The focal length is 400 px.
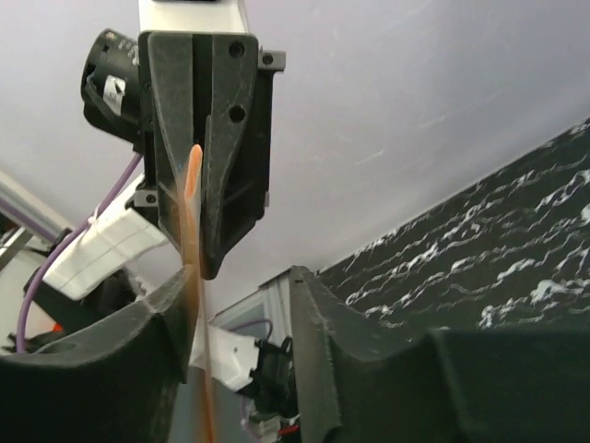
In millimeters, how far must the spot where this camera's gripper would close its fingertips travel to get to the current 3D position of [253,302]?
778

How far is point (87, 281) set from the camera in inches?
16.70

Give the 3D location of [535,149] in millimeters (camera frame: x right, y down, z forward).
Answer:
(428, -127, 746)

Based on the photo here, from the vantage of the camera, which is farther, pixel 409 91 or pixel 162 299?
pixel 409 91

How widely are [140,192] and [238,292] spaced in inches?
28.19

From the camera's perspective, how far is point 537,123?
2.503ft

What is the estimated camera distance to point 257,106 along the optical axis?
22.1cm

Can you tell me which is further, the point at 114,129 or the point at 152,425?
the point at 114,129

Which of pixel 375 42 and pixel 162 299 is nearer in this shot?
pixel 162 299

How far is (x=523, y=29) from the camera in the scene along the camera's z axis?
0.674 meters

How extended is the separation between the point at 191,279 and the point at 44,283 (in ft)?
1.268

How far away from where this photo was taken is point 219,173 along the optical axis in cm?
17.7

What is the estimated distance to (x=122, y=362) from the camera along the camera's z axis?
0.206 feet

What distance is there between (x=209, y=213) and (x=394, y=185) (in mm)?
683

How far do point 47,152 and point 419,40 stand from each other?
2.154 feet

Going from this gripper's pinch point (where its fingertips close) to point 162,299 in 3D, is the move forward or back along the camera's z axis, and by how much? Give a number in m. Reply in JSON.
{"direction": "back", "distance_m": 0.045}

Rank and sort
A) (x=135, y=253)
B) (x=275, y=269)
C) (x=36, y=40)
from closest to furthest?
(x=135, y=253)
(x=36, y=40)
(x=275, y=269)

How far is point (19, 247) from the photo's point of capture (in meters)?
0.906

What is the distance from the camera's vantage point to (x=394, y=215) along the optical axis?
829 mm

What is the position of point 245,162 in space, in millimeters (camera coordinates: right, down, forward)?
(-27, -32, 219)

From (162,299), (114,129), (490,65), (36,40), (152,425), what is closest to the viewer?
(152,425)

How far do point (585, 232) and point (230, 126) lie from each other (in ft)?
1.975

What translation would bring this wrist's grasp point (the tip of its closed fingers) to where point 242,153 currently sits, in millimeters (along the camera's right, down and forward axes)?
(-9, -56, 69)

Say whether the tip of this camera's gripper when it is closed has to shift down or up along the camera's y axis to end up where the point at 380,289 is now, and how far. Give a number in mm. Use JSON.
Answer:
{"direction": "down", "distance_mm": 103}

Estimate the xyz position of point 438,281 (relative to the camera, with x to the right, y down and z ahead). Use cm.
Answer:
(23.4, 9.8, 67.4)

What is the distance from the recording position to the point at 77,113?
2.093ft

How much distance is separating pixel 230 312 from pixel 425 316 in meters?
0.459
